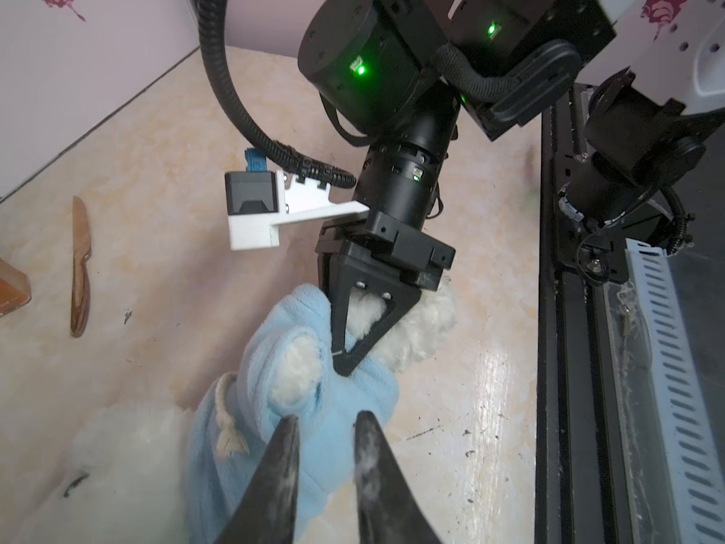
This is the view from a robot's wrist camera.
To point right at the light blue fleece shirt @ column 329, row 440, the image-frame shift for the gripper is down.
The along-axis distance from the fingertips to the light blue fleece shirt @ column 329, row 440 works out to 5.4 cm.
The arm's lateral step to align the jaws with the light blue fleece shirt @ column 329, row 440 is 0.5 cm right.
